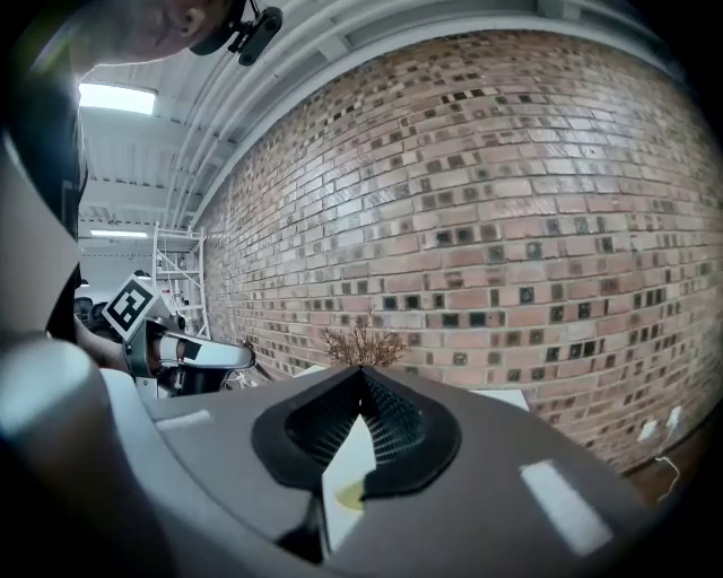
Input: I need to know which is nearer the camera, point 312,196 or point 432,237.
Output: point 432,237
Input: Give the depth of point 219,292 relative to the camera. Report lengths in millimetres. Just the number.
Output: 1368
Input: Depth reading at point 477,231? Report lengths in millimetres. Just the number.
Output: 418
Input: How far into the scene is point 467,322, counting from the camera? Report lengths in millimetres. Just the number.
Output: 443
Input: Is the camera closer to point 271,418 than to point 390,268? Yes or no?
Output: yes
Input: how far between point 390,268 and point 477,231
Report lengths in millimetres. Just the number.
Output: 284
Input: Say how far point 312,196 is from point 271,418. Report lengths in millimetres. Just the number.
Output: 823
